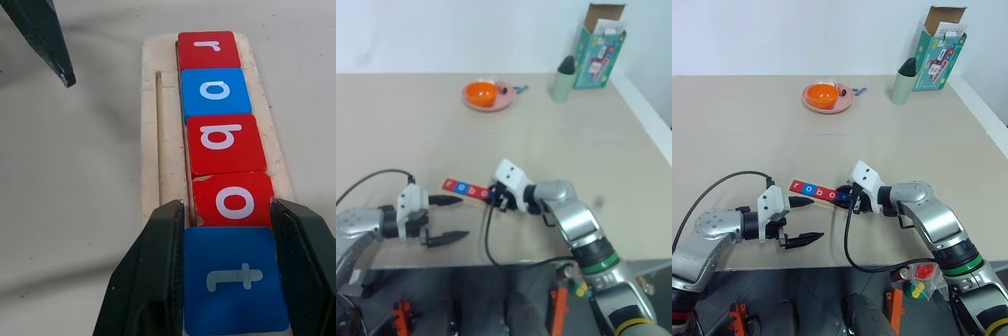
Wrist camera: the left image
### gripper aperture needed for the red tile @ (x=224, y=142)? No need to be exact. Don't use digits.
Three centimetres

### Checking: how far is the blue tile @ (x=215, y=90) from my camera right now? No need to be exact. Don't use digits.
Fourteen centimetres

